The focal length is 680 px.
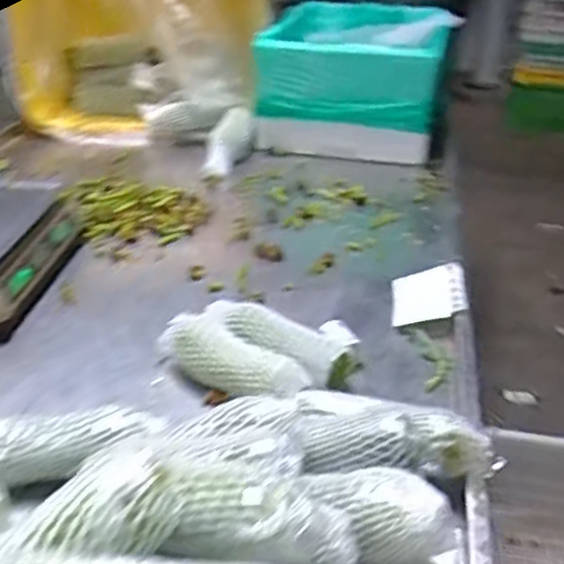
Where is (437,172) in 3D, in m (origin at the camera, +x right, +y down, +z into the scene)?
(0.334, -0.235, 1.460)

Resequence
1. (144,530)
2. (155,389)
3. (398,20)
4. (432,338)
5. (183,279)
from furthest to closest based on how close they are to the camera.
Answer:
1. (398,20)
2. (183,279)
3. (432,338)
4. (155,389)
5. (144,530)

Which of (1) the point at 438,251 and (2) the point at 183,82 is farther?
(2) the point at 183,82

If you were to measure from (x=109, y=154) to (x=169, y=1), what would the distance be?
0.38 meters

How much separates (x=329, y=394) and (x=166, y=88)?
120.0 cm

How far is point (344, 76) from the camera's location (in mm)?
1509

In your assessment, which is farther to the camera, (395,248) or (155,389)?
(395,248)

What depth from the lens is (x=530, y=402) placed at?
199.2 centimetres

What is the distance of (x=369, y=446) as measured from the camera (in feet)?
2.20

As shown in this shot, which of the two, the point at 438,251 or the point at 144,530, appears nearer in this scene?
the point at 144,530

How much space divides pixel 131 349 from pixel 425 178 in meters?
0.80

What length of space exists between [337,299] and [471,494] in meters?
0.42

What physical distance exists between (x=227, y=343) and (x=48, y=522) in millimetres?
457

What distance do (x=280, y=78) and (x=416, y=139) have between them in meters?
0.35

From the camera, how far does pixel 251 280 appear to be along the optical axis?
3.622 ft

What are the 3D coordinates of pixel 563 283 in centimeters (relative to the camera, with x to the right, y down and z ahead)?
(98.5, 0.6, 238.3)

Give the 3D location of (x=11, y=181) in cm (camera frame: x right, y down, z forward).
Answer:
(-47.1, -17.5, 116.9)

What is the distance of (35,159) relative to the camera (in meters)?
1.64

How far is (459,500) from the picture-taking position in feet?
2.29

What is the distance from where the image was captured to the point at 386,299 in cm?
106.0

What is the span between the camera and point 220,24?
1.58 metres

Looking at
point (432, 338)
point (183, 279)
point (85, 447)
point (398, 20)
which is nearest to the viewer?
point (85, 447)

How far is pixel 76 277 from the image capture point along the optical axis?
1100 millimetres
